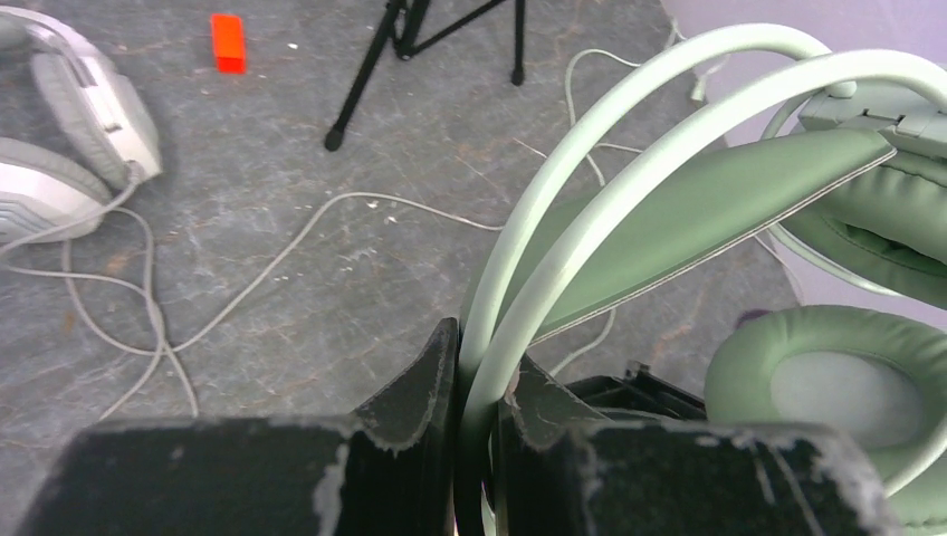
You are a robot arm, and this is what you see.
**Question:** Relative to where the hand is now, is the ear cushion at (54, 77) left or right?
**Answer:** left

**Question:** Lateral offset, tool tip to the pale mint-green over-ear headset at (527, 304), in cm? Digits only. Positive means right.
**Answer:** 1.0

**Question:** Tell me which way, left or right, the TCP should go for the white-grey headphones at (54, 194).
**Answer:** left

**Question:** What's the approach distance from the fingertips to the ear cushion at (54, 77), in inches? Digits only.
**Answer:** 9.6

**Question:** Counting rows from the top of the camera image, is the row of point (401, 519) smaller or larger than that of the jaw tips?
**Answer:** larger

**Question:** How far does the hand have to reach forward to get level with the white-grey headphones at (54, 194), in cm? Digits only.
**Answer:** 17.2

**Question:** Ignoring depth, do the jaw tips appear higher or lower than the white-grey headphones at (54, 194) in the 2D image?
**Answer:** lower

